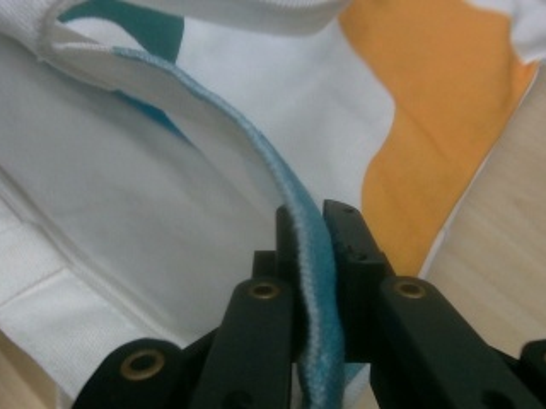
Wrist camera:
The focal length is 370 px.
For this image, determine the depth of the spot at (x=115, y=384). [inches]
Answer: 2.0 inches
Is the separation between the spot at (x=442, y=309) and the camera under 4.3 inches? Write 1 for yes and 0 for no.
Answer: 1
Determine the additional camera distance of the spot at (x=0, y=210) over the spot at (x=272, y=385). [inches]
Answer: 4.6 inches
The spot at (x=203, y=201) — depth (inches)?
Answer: 6.8 inches
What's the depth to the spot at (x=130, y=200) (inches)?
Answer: 6.9 inches
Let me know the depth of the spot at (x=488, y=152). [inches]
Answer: 8.0 inches
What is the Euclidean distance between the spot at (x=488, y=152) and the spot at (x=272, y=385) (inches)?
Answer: 7.9 inches
